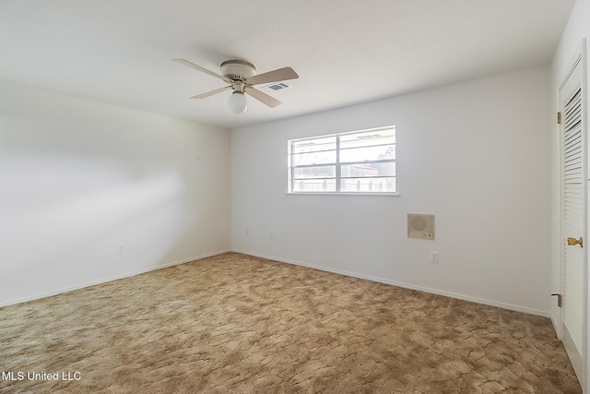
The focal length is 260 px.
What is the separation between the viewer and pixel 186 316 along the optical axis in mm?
2609

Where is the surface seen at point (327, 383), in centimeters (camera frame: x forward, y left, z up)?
(168, -21, -121)

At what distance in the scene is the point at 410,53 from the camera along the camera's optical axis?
2289mm

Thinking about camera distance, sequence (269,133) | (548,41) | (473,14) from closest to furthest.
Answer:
(473,14) → (548,41) → (269,133)

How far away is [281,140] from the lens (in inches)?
179

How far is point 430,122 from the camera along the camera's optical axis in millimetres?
3109

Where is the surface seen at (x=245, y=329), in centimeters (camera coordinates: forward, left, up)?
(233, 44, -120)

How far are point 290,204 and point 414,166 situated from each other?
204cm

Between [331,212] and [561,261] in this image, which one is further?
[331,212]

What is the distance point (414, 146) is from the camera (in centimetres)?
323

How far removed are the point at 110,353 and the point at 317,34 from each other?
2943 mm

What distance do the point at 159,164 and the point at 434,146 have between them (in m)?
4.05

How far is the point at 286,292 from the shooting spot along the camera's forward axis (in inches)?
125

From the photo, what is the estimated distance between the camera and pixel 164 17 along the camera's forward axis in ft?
5.84

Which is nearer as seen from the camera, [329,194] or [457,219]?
[457,219]

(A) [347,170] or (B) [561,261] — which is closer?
(B) [561,261]

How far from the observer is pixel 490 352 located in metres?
1.99

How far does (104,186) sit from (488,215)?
4.85 meters

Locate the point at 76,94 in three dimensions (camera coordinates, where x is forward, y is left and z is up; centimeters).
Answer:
(328, 276, 130)

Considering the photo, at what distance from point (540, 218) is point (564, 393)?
62.1 inches

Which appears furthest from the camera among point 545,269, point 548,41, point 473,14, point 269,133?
point 269,133

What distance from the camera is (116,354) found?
1993 mm

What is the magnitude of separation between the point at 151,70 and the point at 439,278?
3.89 meters
